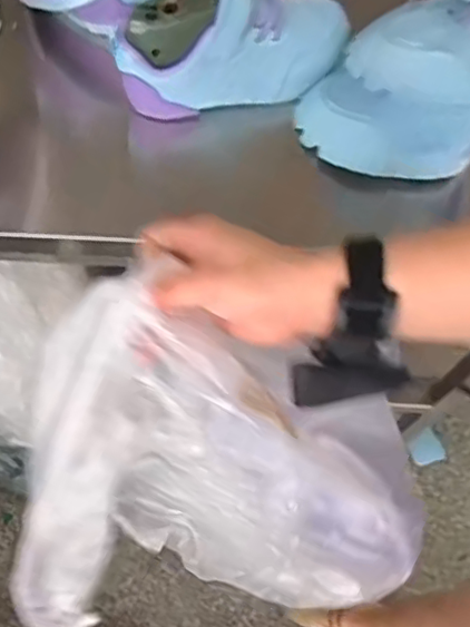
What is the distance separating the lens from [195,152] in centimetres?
63.0

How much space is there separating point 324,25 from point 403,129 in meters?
0.11

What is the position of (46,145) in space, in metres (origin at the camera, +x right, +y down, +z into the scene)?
(-0.172, -0.142, 0.635)

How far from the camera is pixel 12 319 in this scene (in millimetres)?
654

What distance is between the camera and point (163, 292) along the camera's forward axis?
0.39m

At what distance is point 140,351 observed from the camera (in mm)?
399

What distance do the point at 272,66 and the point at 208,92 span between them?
54 millimetres

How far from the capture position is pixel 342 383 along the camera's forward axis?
42.0 centimetres

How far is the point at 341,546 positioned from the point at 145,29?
0.41 metres

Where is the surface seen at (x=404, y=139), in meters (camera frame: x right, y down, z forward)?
(0.131, -0.125, 0.559)

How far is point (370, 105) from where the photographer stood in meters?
0.55

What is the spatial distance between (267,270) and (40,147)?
340 mm

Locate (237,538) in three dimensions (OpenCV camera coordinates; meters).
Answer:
(0.003, 0.181, 0.494)

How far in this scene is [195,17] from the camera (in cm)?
54.1

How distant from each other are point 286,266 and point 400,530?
0.827 ft

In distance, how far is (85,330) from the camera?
1.389 feet

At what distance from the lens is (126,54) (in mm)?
553
